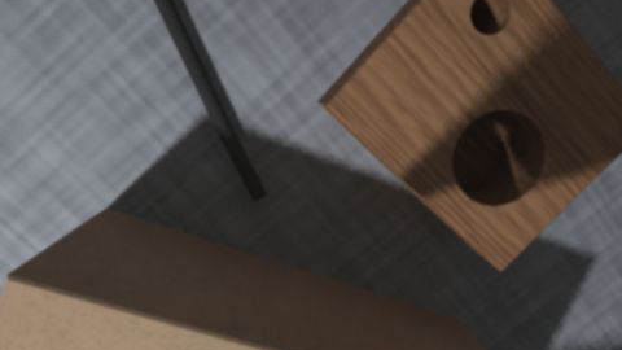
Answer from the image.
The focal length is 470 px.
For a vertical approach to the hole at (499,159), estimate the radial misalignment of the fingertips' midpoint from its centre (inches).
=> 2.8
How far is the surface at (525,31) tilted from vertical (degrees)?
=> 90
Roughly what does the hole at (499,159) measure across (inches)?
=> 1.2
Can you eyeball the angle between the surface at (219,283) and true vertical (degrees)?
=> 0
